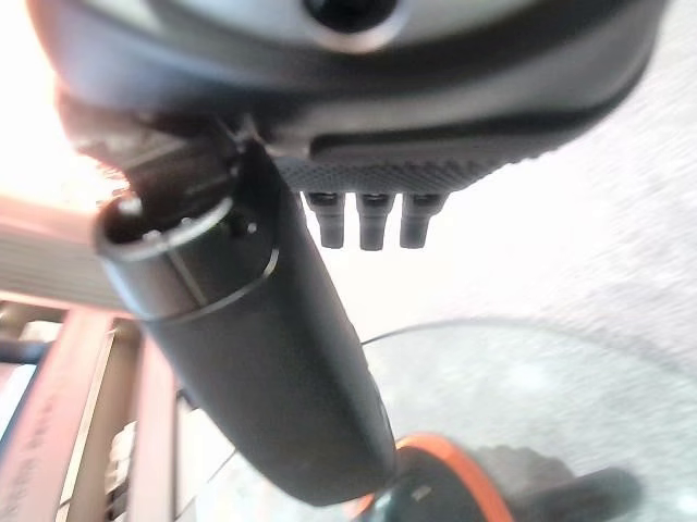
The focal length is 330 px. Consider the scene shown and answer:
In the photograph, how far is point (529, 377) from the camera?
16.9 cm

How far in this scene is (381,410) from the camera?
0.323 ft

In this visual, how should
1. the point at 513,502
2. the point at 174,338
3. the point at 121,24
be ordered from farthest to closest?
1. the point at 513,502
2. the point at 174,338
3. the point at 121,24

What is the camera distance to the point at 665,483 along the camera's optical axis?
0.115 metres

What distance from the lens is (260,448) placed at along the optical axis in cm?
8.2

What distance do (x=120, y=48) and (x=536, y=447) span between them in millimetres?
196

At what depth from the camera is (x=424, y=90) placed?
4.7cm

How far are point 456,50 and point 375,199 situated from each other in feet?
0.304

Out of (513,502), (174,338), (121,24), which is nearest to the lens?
(121,24)

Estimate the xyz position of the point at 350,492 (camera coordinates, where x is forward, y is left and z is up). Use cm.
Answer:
(9.6, -0.2, -6.4)

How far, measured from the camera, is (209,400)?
0.074 meters

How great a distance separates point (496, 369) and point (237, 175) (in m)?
0.181

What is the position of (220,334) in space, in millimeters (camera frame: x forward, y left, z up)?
(64, 24, -12)

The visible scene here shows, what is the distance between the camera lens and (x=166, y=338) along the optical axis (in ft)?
0.214

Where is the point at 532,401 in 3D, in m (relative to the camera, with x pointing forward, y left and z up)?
(0.163, -0.093, -0.065)

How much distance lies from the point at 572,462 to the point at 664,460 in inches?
1.27

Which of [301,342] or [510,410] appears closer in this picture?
[301,342]

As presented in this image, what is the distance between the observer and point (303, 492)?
0.306 feet

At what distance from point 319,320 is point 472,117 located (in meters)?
0.048

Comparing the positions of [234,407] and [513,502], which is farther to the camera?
[513,502]

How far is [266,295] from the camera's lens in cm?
6.3

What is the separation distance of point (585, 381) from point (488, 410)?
0.049m

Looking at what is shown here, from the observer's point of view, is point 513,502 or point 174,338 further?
point 513,502
